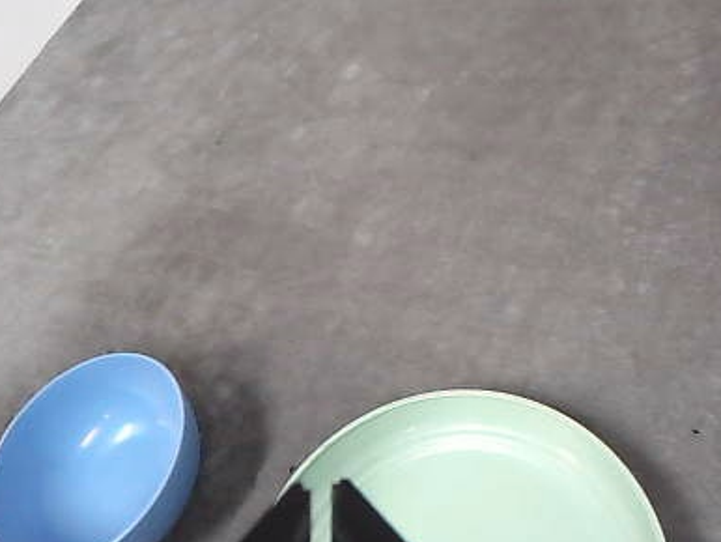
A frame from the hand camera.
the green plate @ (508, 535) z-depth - 40.5 cm.
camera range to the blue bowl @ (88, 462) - 51.7 cm.
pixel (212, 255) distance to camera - 61.2 cm.
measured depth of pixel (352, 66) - 68.4 cm.
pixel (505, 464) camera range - 42.4 cm.
